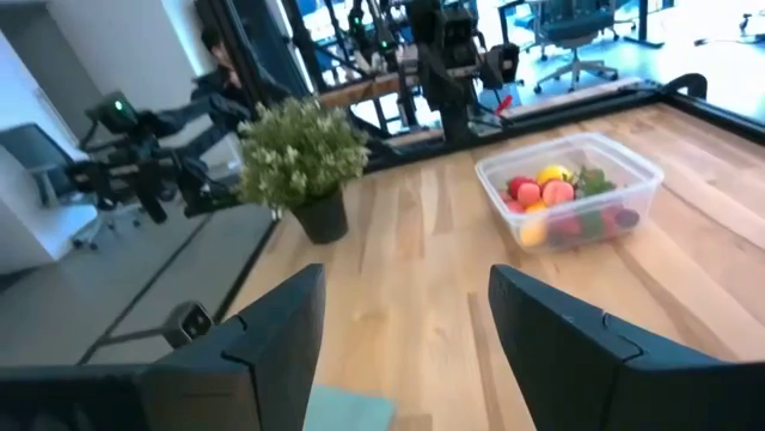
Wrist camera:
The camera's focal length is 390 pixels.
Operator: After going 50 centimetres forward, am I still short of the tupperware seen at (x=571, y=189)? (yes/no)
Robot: no
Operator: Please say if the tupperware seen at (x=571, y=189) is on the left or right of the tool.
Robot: In the photo, the tupperware seen at (x=571, y=189) is found to the right of the gripper.
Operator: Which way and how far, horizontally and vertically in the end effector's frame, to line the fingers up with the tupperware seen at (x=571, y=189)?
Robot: To line the gripper up with the tupperware seen at (x=571, y=189) in its own frame, it should move 20.6 centimetres right and 7.1 centimetres down.
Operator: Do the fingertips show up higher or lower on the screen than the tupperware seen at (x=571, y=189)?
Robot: In the photo, the fingertips appear lower than the tupperware seen at (x=571, y=189).
